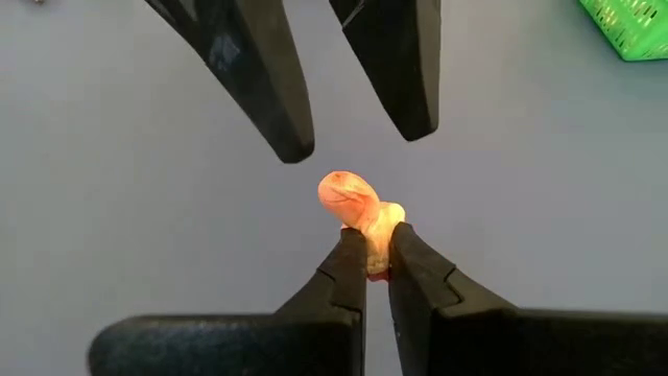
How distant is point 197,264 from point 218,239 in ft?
0.050

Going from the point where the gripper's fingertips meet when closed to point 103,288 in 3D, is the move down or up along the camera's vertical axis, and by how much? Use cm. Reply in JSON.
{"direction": "down", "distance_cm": 2.8}

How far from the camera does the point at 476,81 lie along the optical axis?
0.258 metres

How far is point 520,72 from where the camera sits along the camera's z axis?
0.270 meters

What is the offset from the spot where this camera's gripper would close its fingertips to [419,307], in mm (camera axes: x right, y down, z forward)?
(6, 5, -43)

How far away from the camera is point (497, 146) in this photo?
22.1cm

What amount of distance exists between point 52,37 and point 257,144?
7.38 inches

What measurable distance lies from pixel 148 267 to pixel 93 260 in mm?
27

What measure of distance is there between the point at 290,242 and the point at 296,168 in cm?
4.7

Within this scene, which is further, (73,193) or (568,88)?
(568,88)

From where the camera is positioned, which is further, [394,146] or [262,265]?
[394,146]

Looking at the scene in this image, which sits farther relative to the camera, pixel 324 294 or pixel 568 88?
pixel 568 88

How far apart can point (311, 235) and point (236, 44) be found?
12.0cm

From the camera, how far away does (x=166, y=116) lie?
0.213 metres

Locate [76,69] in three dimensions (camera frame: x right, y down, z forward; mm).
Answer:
(-177, -81, 231)

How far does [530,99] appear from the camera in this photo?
0.825 ft

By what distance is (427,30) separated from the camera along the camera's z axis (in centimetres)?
9.8

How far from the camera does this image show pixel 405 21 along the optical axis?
3.89 inches

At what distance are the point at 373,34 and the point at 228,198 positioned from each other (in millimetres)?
116

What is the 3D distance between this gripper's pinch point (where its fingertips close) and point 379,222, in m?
0.016

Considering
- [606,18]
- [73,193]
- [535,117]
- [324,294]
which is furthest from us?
[606,18]

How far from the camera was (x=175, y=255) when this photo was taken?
6.43 inches

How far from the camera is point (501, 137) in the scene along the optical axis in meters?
0.227

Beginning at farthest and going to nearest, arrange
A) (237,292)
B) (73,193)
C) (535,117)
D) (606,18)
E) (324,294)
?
(606,18), (535,117), (73,193), (237,292), (324,294)

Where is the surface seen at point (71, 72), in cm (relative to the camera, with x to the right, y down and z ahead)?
(-17.8, -7.8, 22.9)

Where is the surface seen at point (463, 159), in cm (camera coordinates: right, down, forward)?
(8.2, -1.7, 21.3)

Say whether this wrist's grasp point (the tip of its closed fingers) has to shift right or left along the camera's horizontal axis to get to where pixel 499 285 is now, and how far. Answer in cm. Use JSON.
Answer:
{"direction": "right", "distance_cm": 7.2}
